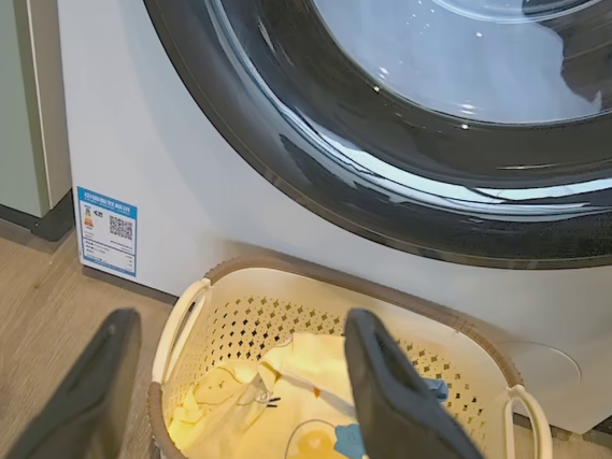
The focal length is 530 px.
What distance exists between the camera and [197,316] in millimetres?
453

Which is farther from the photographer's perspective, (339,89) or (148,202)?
(148,202)

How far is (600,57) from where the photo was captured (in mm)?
351

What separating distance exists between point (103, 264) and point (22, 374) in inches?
5.80

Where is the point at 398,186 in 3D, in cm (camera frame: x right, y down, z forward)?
(6.5, -3.0, 39.3)

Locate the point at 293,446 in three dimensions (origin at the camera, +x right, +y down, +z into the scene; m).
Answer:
(-0.010, 0.167, 0.402)

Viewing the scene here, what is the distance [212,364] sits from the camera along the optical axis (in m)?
0.522

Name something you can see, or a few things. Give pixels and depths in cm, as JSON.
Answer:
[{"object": "blue sticker", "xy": [108, 231], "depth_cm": 55.0}, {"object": "clothes", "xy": [301, 433], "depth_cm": 40.2}, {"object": "round black washing machine door", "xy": [248, 111], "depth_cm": 37.8}, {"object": "white washing machine", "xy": [119, 134], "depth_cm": 45.9}]

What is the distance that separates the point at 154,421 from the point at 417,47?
30.9 cm

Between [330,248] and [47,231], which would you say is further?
[47,231]

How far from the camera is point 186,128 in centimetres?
43.9

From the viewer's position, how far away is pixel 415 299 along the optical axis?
508 mm

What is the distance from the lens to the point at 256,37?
0.355m

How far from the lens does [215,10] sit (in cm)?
34.3

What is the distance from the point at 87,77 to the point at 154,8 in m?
0.117

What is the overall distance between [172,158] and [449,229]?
237 millimetres

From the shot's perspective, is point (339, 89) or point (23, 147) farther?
point (23, 147)

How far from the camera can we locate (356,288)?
0.509 m
